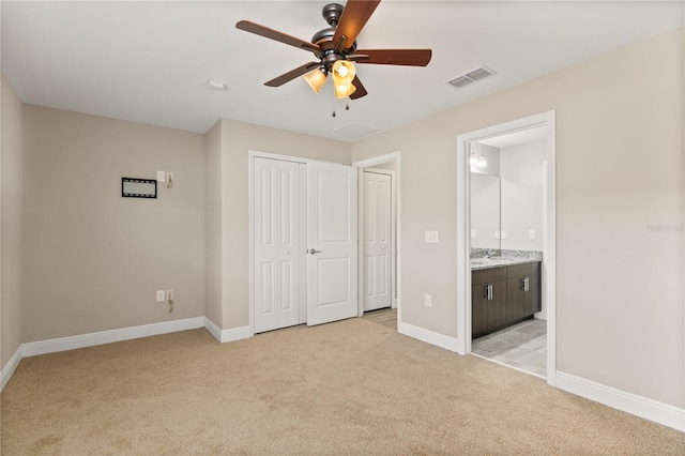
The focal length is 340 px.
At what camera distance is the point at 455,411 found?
90.7 inches

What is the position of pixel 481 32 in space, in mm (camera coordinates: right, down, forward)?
(878, -1237, 2148)

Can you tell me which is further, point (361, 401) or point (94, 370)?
point (94, 370)

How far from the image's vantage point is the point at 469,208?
3.42m

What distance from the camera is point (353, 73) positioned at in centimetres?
196

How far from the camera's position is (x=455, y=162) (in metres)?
3.45

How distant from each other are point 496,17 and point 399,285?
284 cm

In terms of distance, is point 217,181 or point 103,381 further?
point 217,181

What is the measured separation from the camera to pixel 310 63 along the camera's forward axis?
6.59 feet

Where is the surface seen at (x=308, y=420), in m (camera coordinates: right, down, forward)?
(-0.22, 1.25, 2.21)

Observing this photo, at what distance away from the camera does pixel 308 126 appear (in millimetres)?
4125

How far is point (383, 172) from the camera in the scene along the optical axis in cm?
531

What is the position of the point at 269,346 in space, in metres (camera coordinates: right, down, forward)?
(-0.78, 1.26, 3.61)

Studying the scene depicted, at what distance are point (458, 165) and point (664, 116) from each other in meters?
1.53

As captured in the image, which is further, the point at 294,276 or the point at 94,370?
the point at 294,276

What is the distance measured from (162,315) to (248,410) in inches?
93.0

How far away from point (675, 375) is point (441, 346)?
1811 mm

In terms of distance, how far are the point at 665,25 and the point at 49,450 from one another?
443 centimetres

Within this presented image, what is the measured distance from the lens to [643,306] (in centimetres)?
224

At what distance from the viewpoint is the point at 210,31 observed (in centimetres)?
214

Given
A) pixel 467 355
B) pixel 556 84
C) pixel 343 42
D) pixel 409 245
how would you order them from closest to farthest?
pixel 343 42 → pixel 556 84 → pixel 467 355 → pixel 409 245

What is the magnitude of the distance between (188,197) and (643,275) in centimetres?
452

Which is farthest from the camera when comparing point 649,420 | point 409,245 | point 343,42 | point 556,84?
point 409,245
